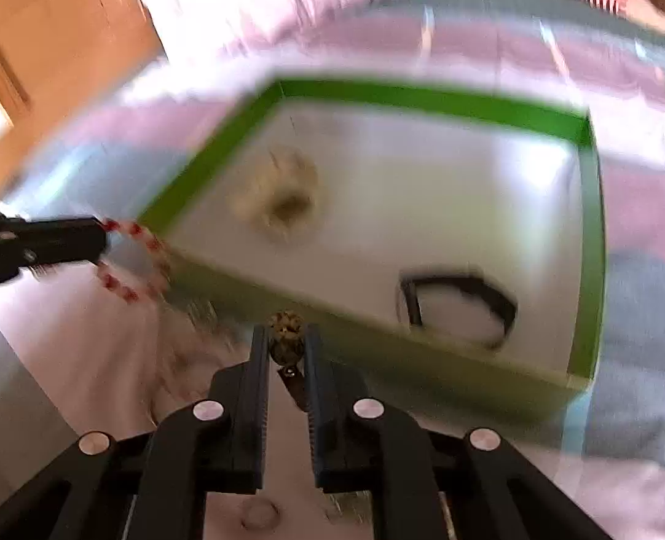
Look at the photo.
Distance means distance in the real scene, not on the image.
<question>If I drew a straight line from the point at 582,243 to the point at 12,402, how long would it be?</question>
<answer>around 18 in</answer>
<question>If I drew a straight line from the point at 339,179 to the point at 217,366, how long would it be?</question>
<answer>around 7 in</answer>
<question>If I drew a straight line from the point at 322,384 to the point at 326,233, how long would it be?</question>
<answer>around 8 in</answer>
